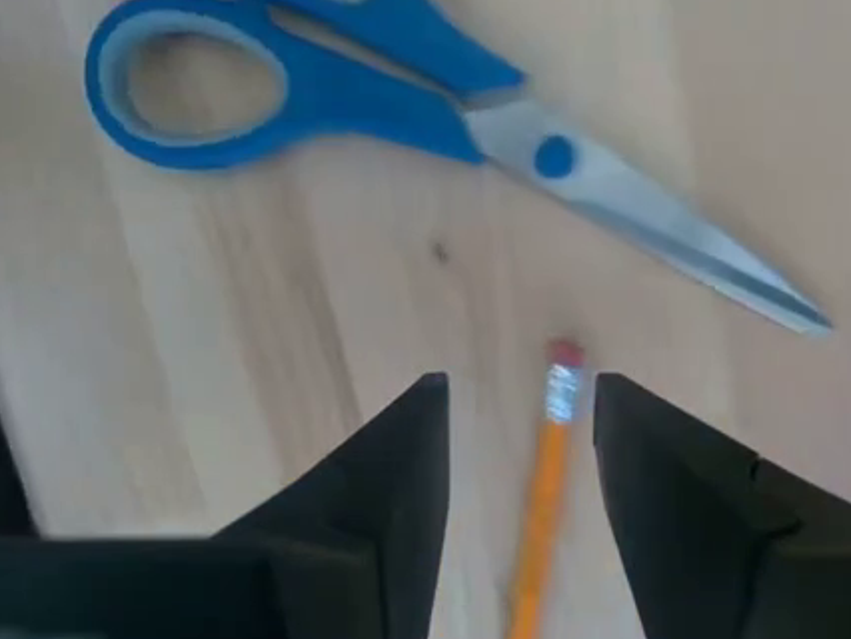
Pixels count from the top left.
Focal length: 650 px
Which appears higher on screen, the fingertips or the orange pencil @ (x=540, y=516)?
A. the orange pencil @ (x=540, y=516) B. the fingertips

B.

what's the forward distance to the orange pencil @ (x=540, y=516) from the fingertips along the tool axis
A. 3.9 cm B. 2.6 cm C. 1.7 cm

A.

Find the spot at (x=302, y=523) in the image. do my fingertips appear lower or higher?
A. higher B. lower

A.

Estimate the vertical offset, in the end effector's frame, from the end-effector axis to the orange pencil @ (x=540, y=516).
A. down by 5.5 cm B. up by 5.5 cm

A.

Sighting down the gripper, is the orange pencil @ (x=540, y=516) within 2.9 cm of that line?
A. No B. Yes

A.

